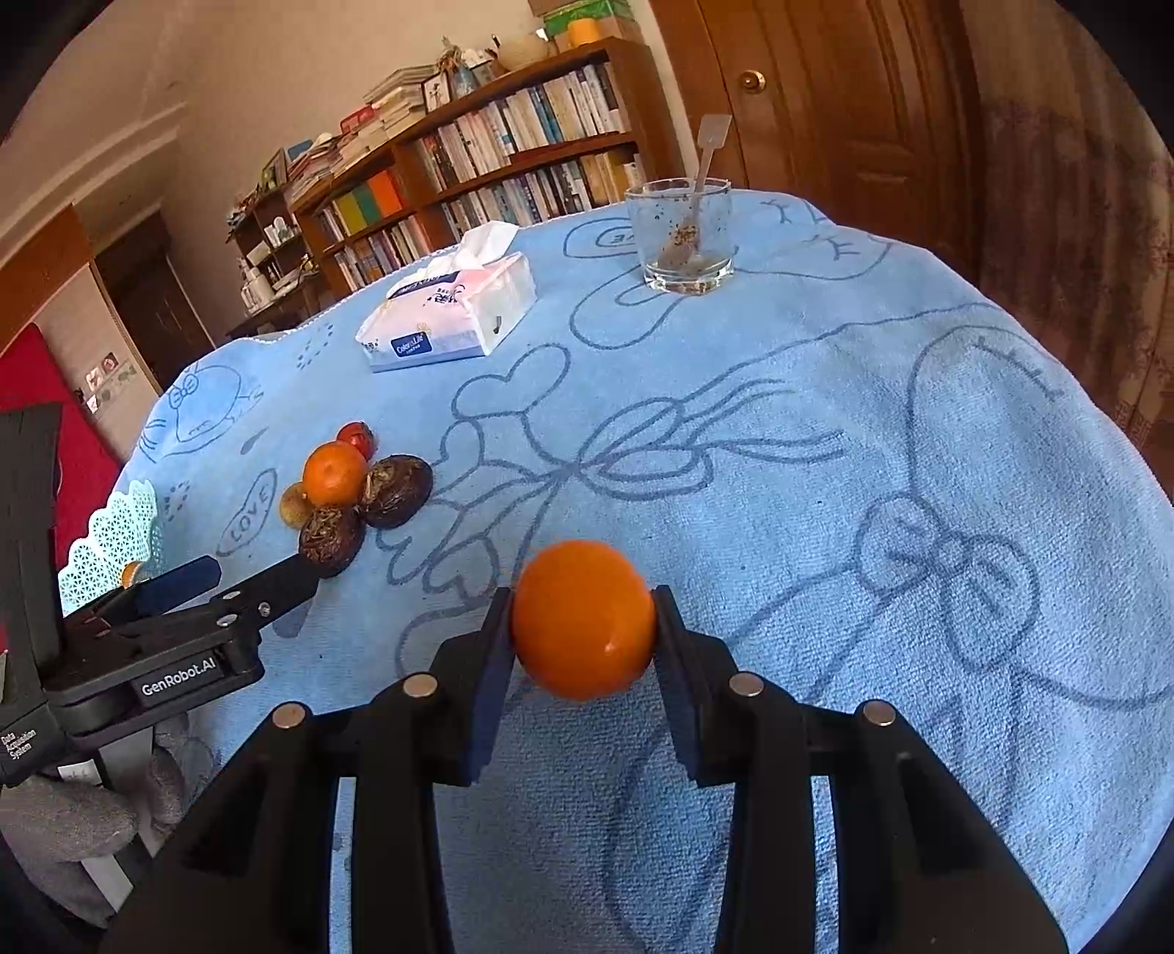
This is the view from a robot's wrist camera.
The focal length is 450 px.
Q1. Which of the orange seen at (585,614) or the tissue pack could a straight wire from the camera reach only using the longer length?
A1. The tissue pack

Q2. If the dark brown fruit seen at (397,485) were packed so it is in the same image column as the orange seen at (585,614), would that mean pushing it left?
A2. No

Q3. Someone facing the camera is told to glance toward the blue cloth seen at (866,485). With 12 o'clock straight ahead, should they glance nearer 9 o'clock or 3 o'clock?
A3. 9 o'clock

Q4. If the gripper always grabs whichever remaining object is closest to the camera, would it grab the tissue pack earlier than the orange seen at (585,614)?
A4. No

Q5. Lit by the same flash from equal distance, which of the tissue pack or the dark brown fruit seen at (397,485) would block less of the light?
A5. The dark brown fruit

